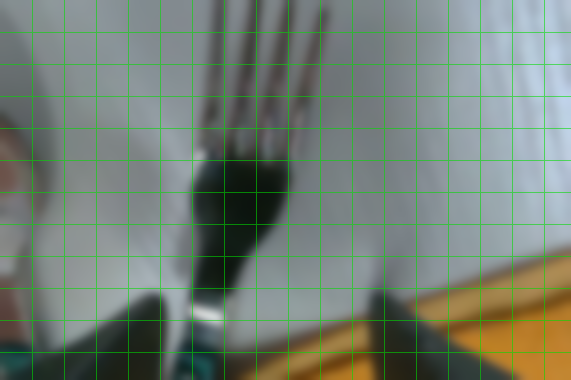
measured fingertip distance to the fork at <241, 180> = 3 centimeters
